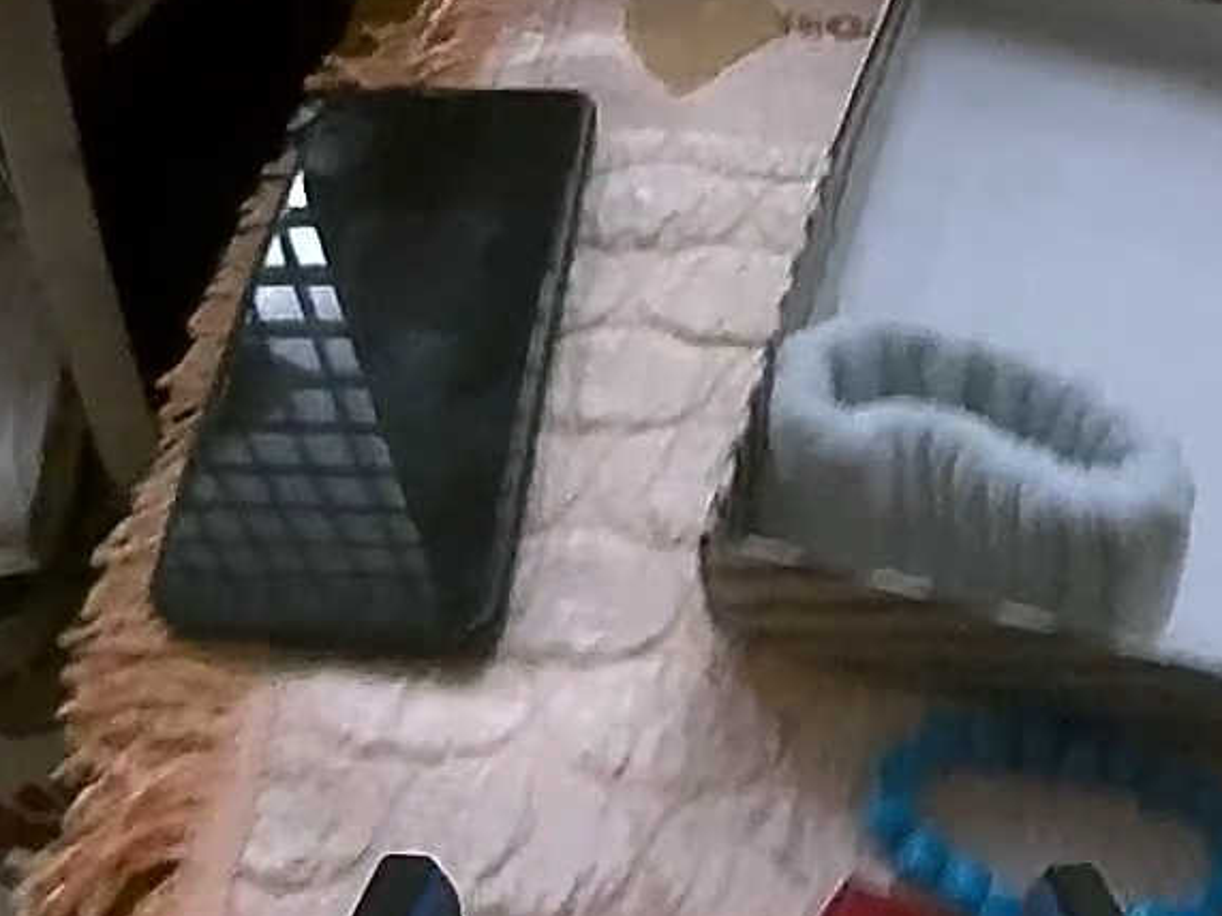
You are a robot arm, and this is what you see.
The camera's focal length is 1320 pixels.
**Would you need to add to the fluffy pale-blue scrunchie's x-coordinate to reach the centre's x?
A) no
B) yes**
A

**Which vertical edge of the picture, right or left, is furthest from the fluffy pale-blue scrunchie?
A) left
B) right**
A

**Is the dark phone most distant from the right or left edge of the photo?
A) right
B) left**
A

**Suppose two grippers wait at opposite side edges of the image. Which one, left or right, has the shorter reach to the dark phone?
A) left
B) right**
A

